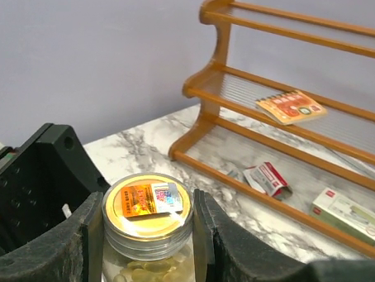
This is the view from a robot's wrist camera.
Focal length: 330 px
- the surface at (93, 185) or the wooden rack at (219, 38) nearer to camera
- the surface at (93, 185)
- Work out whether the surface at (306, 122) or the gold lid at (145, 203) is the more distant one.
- the surface at (306, 122)
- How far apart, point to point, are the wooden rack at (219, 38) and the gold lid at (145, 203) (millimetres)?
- roughly 581 mm
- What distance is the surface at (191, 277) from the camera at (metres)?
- roughly 0.149 m
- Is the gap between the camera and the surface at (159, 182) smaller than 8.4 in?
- yes
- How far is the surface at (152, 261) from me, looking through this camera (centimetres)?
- roughly 13.2 cm
